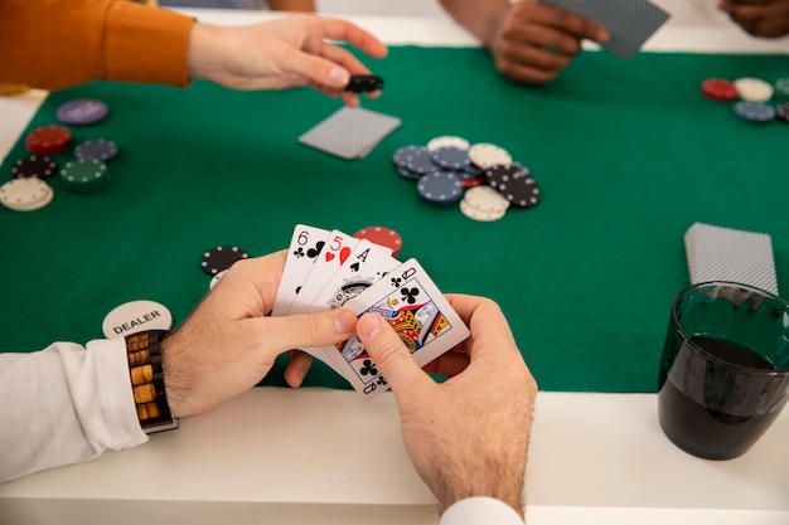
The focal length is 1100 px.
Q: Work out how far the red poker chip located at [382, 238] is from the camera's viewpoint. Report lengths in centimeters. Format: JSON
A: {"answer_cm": 86.9}
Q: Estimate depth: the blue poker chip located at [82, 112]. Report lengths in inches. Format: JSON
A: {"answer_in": 40.5}
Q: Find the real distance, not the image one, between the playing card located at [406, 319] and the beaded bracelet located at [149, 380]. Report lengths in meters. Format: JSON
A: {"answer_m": 0.168}
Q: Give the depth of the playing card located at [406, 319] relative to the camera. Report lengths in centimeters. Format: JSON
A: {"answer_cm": 71.6}
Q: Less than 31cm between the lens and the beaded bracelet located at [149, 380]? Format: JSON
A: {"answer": false}
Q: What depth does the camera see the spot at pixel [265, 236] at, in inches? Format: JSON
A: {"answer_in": 35.1}
